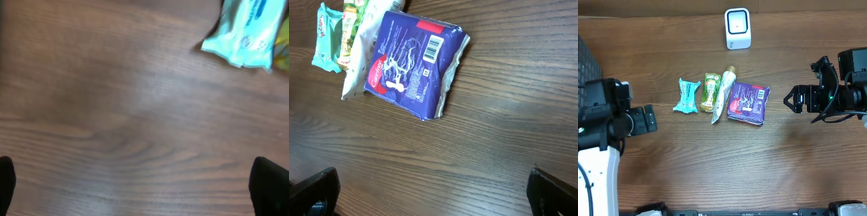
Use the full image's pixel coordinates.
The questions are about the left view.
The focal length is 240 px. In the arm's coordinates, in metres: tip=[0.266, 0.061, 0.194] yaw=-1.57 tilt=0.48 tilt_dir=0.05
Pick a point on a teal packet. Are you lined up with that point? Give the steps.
Teal packet: at (250, 11)
Where the gripper would land: (130, 118)
Error right in the image ≈ 0.130 m
Error up in the image ≈ 0.123 m
Image right, in the arm's axes = (cos(yaw), sin(yaw)) = (cos(-1.57), sin(-1.57)) = (0.001, -1.000)
Image up, in the arm's axes = (-sin(yaw), cos(yaw)) = (1.000, 0.001)
Move = error right × image right + error up × image up = 0.130 × (0.001, -1.000) + 0.123 × (1.000, 0.001) = (0.123, -0.130) m
Goal = tip + move = (0.266, 0.061) + (0.123, -0.130) = (0.389, -0.069) m
Length of the move = √(0.123² + (-0.130)²) = 0.179 m
Lined up (within 0.02 m)? 0.179 ≥ 0.02, so no
